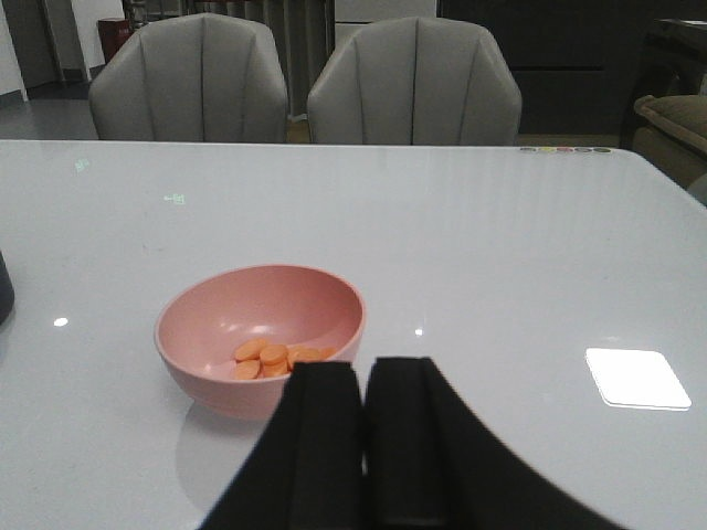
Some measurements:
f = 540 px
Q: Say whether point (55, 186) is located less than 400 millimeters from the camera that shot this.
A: nope
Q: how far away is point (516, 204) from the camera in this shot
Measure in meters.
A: 0.670 meters
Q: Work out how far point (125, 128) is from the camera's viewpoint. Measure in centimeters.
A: 132.8 centimeters
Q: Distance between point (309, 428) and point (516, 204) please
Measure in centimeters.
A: 62.5 centimeters
